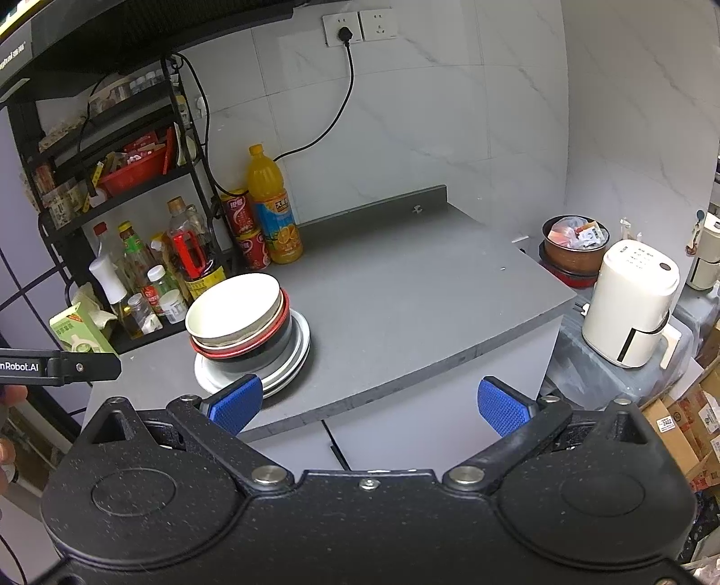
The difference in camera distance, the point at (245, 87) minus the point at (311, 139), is -11.9 cm.
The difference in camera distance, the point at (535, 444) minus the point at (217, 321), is -38.1 cm.
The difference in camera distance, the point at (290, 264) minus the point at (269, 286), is 28.1 cm.
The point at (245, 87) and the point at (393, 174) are 42.9 cm apart.
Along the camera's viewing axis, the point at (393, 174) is 82.1 cm out.
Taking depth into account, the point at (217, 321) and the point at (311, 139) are 48.5 cm apart.
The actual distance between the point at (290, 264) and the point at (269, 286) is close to 29.0 cm.
